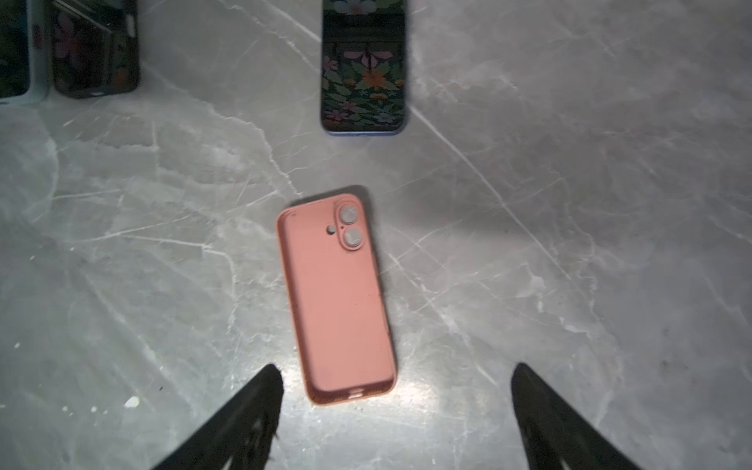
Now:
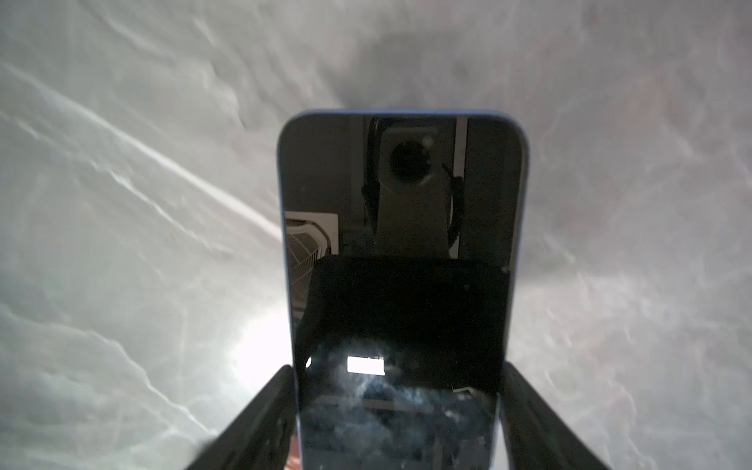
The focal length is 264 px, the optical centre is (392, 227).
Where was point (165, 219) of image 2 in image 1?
[305, 62]
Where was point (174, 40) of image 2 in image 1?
out of view
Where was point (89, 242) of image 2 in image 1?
[265, 73]
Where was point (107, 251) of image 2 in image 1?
[272, 77]
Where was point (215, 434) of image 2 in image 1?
[299, 197]
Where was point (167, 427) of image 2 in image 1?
[272, 189]
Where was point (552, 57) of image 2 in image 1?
out of view
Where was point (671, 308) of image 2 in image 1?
[584, 123]
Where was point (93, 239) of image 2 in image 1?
[267, 71]
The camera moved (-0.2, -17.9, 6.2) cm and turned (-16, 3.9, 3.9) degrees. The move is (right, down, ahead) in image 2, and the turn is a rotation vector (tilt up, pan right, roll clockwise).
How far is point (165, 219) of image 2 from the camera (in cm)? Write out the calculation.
Same point in image 1: (305, 62)
Lens distortion: small, but non-square pixels can throw off triangulation
Depth by eye ≈ 11.2 cm
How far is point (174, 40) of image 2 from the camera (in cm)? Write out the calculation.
Same point in image 1: out of view, so can't triangulate
Depth by eye ≈ 9.7 cm
